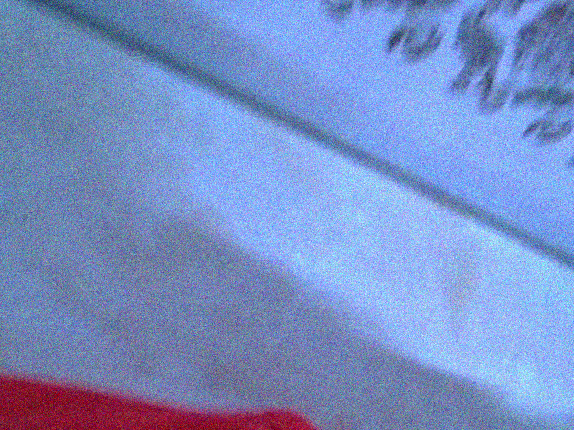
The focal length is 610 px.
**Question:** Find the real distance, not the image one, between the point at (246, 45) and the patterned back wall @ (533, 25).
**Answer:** 0.073 meters.

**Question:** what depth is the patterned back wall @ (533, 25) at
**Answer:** 0.154 meters.

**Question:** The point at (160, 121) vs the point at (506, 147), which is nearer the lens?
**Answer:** The point at (160, 121).

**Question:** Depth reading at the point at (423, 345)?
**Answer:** 0.196 meters.

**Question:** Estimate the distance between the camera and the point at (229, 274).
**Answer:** 0.162 meters.

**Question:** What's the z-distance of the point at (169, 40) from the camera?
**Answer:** 0.167 meters.

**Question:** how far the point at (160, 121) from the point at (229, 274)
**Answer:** 0.044 meters.

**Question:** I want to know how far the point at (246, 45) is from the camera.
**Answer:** 0.170 meters.

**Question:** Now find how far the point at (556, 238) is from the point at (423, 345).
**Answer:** 0.090 meters.

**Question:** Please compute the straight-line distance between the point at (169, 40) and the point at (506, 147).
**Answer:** 0.112 meters.

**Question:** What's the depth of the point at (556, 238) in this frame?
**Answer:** 0.249 meters.

